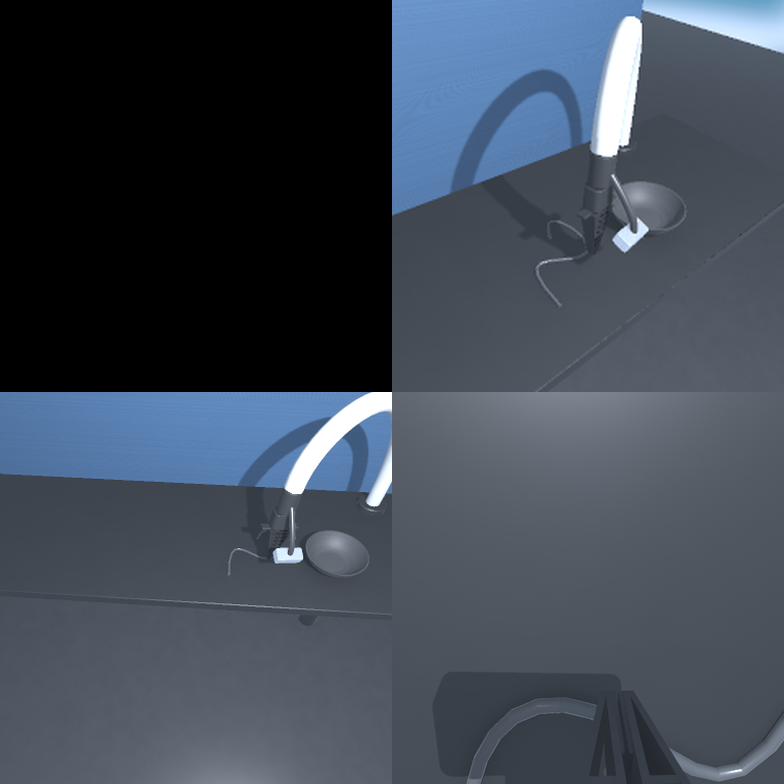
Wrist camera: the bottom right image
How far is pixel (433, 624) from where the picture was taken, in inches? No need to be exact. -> Approximately 5in.
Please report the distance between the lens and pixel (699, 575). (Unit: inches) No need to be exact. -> Approximately 5in.
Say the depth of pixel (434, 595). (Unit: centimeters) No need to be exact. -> Approximately 11cm.
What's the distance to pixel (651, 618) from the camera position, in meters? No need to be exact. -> Approximately 0.12m.
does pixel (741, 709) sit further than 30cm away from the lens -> No.
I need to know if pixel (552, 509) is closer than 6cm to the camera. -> No.
